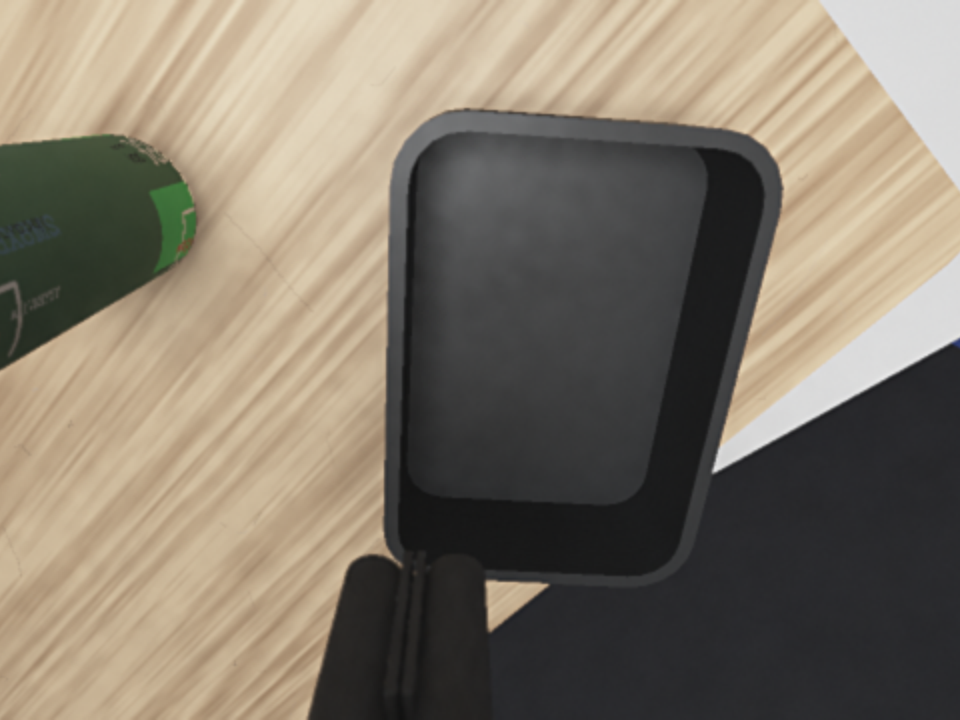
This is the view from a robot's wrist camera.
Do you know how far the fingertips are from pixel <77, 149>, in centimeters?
16.4

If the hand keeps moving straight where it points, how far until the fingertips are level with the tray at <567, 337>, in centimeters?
14.1

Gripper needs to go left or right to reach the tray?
right

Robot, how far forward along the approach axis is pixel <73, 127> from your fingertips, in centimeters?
14.0

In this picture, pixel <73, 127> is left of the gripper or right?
left

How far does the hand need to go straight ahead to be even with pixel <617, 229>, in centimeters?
14.0

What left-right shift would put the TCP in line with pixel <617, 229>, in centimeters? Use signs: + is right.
6.9

